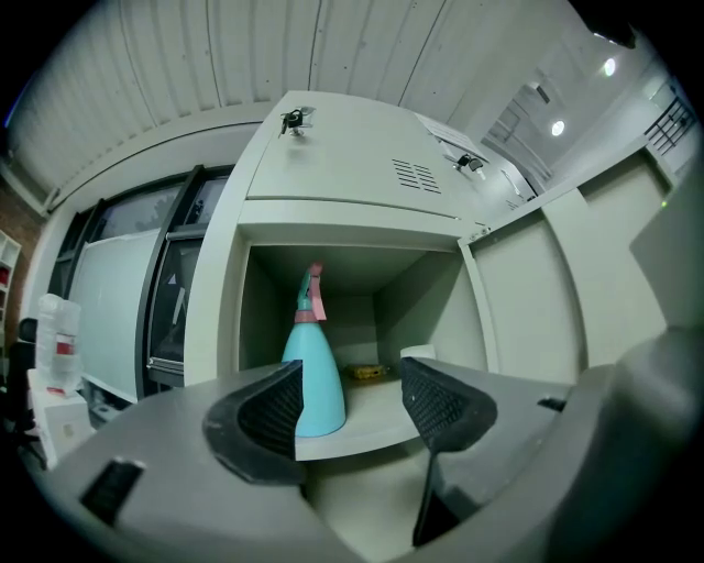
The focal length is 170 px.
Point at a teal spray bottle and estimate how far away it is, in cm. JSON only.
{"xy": [314, 379], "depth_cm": 17.1}
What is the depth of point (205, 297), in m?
0.10
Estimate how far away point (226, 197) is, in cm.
13.5
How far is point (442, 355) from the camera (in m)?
0.23
